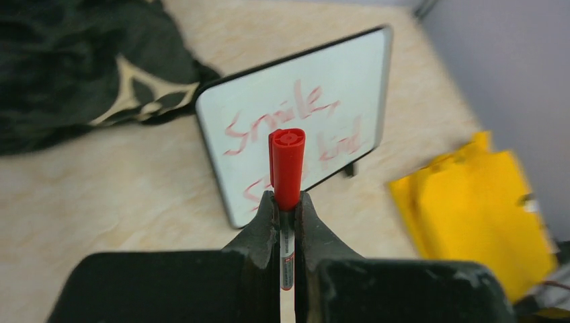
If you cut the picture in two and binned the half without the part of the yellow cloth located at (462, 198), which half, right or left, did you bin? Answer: left
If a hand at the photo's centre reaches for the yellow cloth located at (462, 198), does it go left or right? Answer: right
